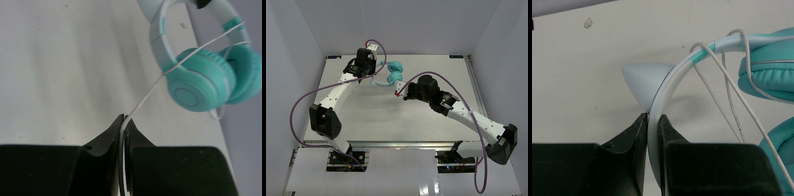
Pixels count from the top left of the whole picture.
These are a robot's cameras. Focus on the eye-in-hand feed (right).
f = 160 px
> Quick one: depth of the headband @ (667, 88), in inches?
5.0 in
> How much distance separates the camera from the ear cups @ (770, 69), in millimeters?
127 mm
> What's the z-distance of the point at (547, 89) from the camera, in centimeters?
42.1 cm
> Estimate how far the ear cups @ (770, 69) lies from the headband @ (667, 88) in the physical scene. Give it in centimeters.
8.3 cm
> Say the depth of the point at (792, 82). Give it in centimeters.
11.9 cm
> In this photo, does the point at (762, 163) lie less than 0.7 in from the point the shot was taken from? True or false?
False
